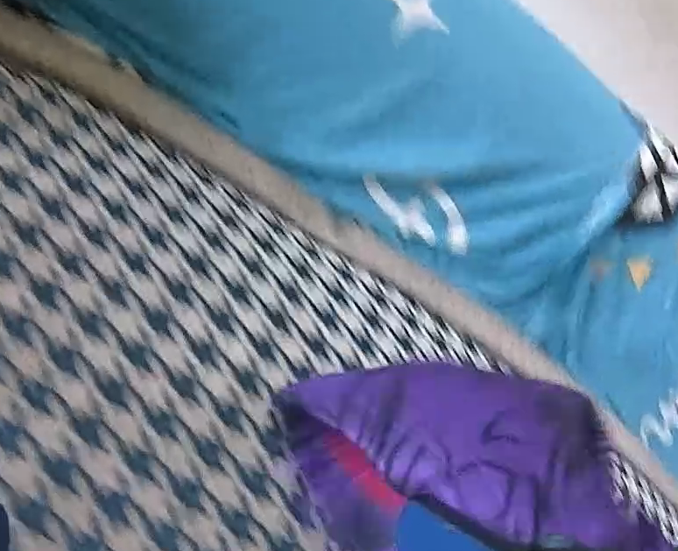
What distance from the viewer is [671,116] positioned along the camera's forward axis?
46.5 cm

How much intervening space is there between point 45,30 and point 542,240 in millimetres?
343

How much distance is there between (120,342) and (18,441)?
0.218ft

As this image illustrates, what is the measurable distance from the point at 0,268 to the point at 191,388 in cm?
10.0

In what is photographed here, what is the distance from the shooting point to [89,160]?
322 mm

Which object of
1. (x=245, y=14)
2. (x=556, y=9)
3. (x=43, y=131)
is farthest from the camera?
(x=556, y=9)

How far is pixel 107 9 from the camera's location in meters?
0.369

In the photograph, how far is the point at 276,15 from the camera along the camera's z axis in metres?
0.375

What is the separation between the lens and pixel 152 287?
11.73 inches

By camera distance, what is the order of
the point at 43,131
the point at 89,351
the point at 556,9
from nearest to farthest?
the point at 89,351 → the point at 43,131 → the point at 556,9

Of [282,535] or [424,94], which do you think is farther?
[424,94]

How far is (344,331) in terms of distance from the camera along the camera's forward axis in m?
0.357

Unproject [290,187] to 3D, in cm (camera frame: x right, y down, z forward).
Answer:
(-2.9, -5.5, 40.3)

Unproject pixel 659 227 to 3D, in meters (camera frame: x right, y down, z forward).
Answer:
(0.228, -0.039, 0.423)

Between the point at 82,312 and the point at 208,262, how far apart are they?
0.257 ft

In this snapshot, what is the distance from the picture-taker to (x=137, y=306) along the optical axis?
287 mm

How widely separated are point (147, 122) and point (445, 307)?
218mm

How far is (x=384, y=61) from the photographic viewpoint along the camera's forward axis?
1.265 ft

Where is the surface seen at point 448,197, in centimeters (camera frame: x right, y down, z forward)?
(7.2, -5.1, 41.7)

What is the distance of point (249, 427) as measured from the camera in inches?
11.21

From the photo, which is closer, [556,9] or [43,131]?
[43,131]

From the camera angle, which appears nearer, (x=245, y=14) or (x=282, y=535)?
(x=282, y=535)

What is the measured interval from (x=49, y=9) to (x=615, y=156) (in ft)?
1.235
